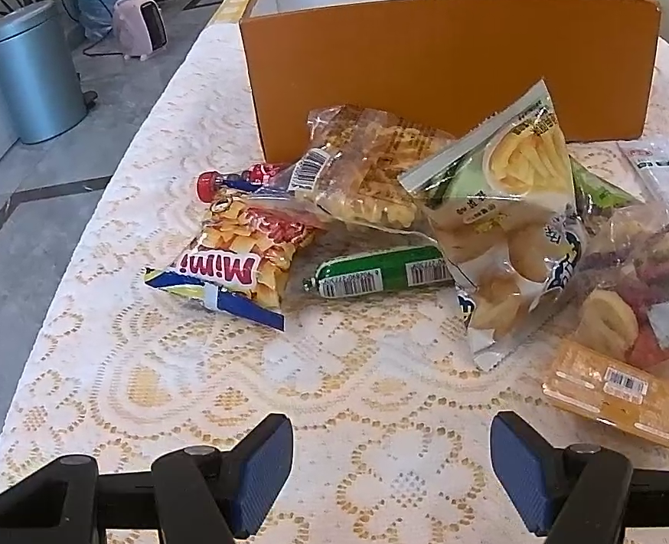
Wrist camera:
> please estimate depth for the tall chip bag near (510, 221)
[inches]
approximately 9.7 in
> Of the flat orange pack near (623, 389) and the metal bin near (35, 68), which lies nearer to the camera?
the flat orange pack
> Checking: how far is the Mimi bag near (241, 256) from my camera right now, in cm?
approximately 30.0 cm
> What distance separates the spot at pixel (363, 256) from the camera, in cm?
approximately 30.1 cm
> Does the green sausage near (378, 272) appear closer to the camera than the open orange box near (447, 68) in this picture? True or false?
true
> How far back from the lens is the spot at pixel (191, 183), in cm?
approximately 42.3 cm
